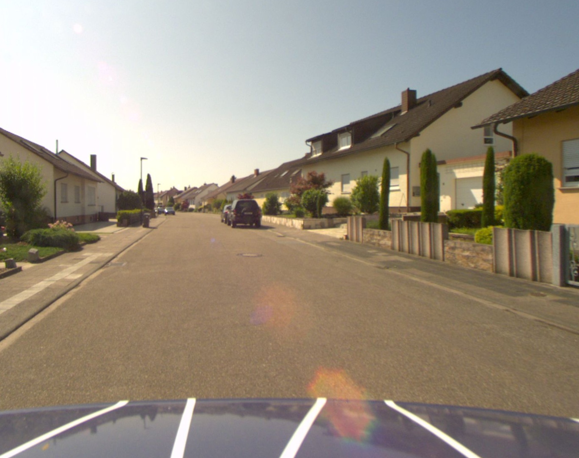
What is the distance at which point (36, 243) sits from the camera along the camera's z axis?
10698 millimetres

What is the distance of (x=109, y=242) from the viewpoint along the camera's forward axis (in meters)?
15.5

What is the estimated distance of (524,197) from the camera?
994 centimetres

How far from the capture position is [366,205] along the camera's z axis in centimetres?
2349

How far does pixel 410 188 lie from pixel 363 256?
42.6ft

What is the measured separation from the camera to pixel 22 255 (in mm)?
9593

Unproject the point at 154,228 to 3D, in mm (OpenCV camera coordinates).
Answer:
(-9164, 32, 24401)

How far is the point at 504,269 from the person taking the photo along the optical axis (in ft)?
29.7

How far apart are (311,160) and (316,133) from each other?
2117 millimetres

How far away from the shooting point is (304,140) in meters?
34.2

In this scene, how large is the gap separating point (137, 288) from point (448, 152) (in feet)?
71.1

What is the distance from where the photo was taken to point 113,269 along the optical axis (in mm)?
9519

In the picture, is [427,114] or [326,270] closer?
[326,270]

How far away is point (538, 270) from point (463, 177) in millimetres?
14670

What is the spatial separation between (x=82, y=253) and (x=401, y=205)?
18.4m

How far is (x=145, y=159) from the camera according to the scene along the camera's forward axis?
27.3 metres

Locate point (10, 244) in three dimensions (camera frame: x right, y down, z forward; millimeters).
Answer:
(-9753, 583, 11575)

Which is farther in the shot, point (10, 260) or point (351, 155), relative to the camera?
point (351, 155)

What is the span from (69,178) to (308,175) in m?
17.7

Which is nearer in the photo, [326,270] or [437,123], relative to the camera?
[326,270]

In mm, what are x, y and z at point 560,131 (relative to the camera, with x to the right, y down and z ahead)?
(7121, -2748, 12797)

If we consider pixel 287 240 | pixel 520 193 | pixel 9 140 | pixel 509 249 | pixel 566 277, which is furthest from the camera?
pixel 9 140

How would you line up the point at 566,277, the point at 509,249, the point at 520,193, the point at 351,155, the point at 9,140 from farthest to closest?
the point at 351,155
the point at 9,140
the point at 520,193
the point at 509,249
the point at 566,277
